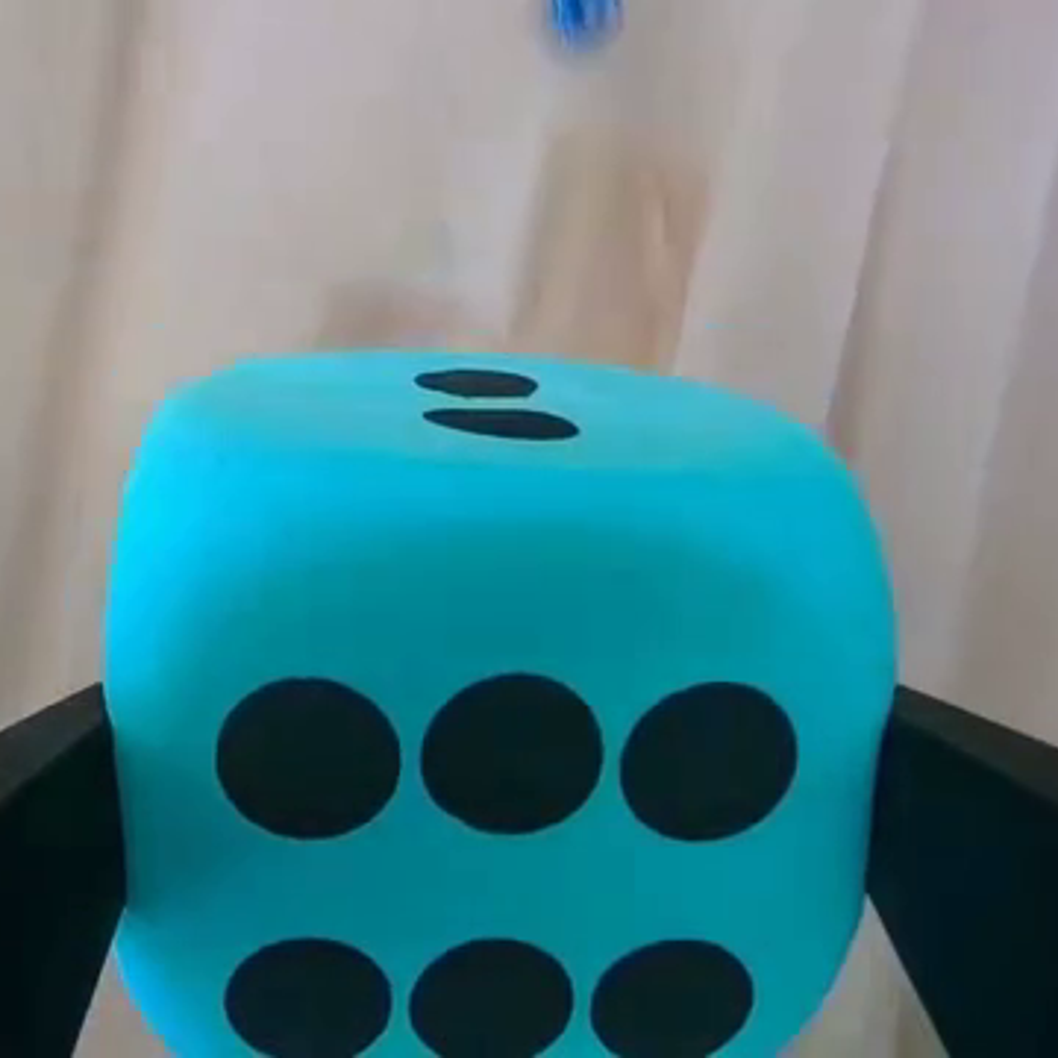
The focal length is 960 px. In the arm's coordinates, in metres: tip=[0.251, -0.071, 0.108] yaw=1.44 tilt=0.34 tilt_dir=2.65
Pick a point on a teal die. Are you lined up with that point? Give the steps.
Teal die: at (501, 627)
Going straight down, the gripper lands at: (496, 704)
Offset right in the image ≈ -0.005 m
Offset up in the image ≈ 0.012 m
Image right, in the arm's axes = (cos(yaw), sin(yaw)) = (cos(1.44), sin(1.44)) = (0.130, 0.991)
Image up, in the arm's axes = (-sin(yaw), cos(yaw)) = (-0.991, 0.130)
Move = offset right × image right + offset up × image up = -0.005 × (0.130, 0.991) + 0.012 × (-0.991, 0.130) = (-0.013, -0.003) m
Goal = tip + move = (0.251, -0.071) + (-0.013, -0.003) = (0.238, -0.074) m
Length of the move = √((-0.013)² + (-0.003)²) = 0.013 m
Lined up (within 0.02 m)? 0.013 < 0.02, so yes
